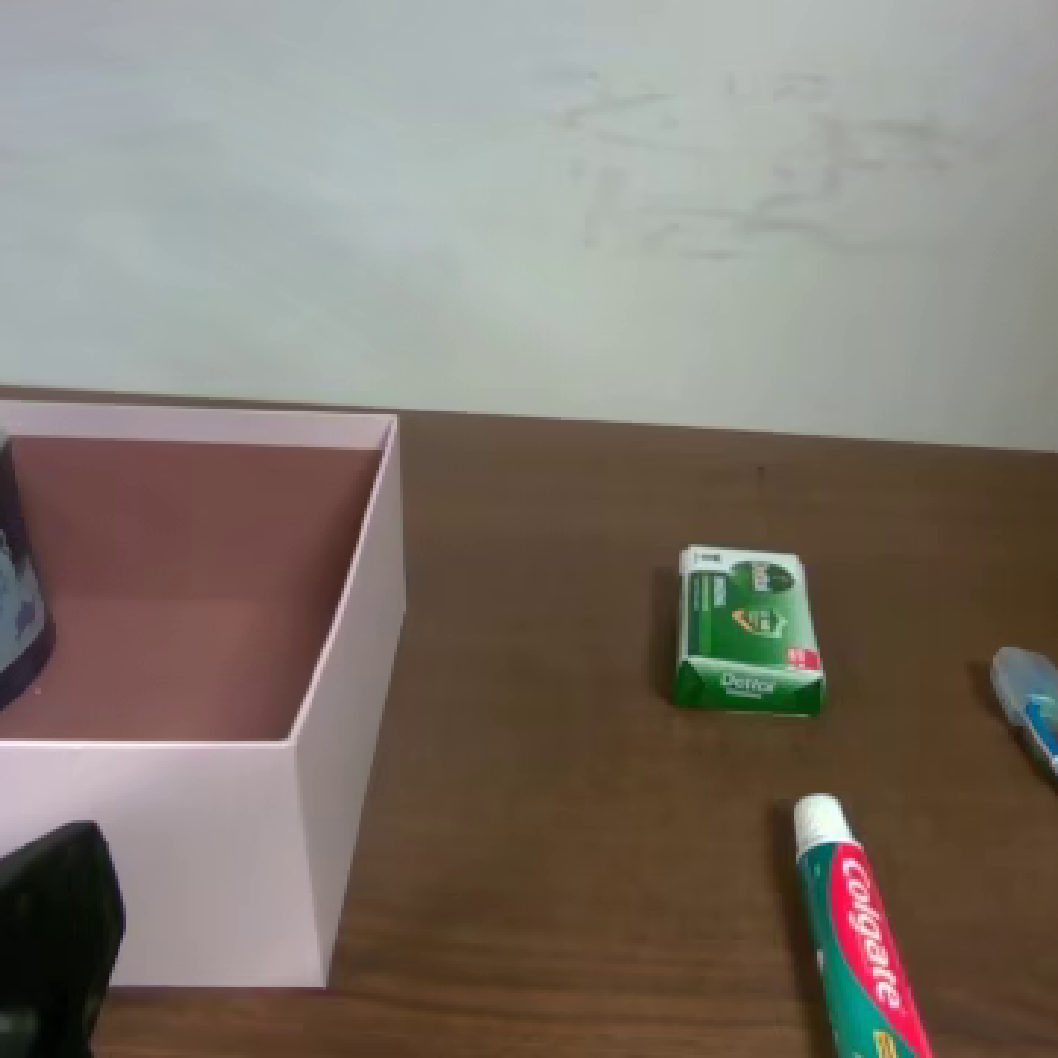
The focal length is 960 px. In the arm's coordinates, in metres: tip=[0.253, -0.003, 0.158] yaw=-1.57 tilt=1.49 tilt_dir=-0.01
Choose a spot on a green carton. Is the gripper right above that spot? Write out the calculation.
Green carton: at (745, 633)
Going straight down, the gripper lands: below the picture
Offset right in the picture ≈ 0.075 m
Offset up in the picture ≈ 0.246 m
Picture right, in the arm's axes = (cos(yaw), sin(yaw)) = (cos(-1.57), sin(-1.57)) = (0.001, -1.000)
Picture up, in the arm's axes = (-sin(yaw), cos(yaw)) = (1.000, 0.001)
Move = offset right × picture right + offset up × picture up = 0.075 × (0.001, -1.000) + 0.246 × (1.000, 0.001) = (0.246, -0.075) m
New position = tip + move = (0.253, -0.003) + (0.246, -0.075) = (0.499, -0.078) m
Length of the move = √(0.246² + (-0.075)²) = 0.257 m
Lined up (within 0.02 m)? 0.257 ≥ 0.02, so no
